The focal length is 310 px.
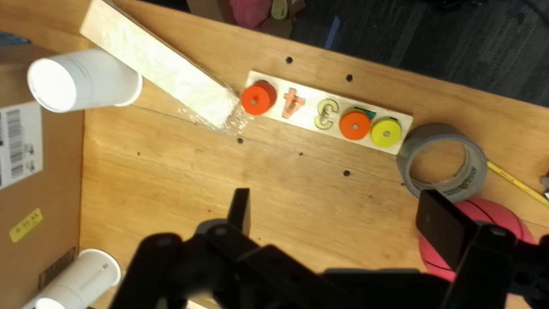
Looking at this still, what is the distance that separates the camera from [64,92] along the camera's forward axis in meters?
0.36

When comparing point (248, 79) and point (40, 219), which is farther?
point (40, 219)

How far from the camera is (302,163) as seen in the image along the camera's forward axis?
447 mm

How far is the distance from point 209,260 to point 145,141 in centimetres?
41.5

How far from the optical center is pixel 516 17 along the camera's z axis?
1.15 m

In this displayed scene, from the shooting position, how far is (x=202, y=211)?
0.51 m

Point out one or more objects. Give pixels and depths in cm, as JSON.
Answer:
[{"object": "ball", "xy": [506, 216], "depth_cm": 34.3}]

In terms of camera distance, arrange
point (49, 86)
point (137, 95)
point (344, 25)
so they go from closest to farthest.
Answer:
point (49, 86)
point (137, 95)
point (344, 25)

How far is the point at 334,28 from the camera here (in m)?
1.28

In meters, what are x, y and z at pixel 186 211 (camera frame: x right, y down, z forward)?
(-0.146, 0.090, 0.516)

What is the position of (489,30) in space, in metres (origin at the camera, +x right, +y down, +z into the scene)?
(0.801, -0.472, 1.183)

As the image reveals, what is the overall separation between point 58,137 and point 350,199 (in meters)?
0.43

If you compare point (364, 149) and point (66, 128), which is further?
point (66, 128)

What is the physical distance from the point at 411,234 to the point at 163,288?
1.440 feet

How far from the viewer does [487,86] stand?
4.092 ft

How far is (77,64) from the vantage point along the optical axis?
365 millimetres

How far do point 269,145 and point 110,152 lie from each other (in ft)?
0.86

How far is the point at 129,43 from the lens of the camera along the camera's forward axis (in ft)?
1.32
